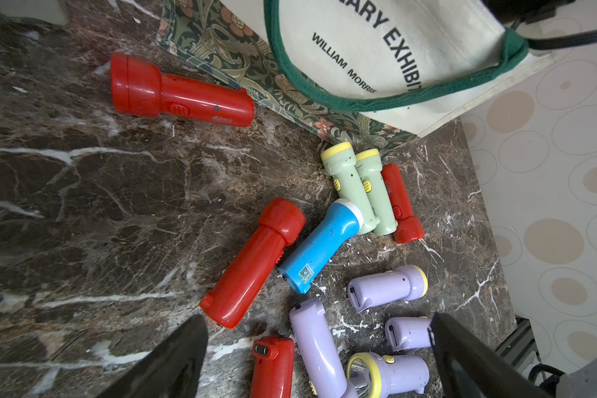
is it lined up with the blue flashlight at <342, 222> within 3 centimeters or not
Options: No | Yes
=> No
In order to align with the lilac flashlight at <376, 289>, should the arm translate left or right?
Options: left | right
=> right
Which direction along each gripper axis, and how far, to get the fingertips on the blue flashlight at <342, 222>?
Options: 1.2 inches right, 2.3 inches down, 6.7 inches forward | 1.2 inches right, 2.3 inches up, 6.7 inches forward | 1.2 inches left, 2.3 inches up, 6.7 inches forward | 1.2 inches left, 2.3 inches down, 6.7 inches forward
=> 1.2 inches right, 2.3 inches down, 6.7 inches forward
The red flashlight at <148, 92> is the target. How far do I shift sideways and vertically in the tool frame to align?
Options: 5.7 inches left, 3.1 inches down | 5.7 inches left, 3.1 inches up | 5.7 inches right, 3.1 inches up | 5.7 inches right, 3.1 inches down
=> 5.7 inches left, 3.1 inches up
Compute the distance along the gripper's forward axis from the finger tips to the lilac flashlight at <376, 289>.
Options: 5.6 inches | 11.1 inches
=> 5.6 inches
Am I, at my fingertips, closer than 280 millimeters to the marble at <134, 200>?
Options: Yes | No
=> Yes
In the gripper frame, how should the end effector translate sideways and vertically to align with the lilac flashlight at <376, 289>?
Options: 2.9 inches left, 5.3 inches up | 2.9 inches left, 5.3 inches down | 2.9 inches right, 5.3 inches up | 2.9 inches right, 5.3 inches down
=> 2.9 inches right, 5.3 inches down
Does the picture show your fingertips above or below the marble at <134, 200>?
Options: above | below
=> below
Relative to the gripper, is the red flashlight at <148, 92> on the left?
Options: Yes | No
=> Yes
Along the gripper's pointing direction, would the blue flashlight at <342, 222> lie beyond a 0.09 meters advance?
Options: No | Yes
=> Yes
